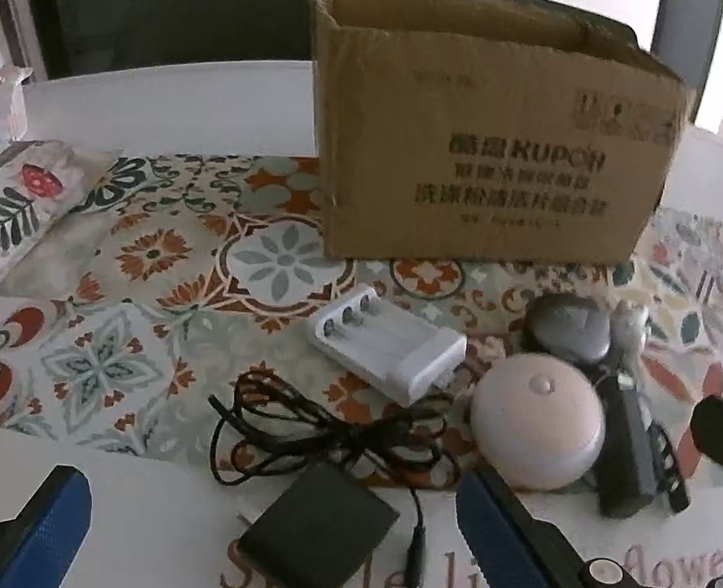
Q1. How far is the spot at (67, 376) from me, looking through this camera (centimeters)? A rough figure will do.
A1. roughly 24 cm

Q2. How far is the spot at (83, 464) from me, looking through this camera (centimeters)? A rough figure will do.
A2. roughly 20 cm

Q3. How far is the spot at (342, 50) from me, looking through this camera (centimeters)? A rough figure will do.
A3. roughly 22 cm

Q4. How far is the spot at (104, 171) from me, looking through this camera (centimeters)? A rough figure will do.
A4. roughly 36 cm

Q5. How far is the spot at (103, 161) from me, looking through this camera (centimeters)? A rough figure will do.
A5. roughly 36 cm

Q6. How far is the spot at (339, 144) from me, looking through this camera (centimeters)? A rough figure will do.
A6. roughly 25 cm

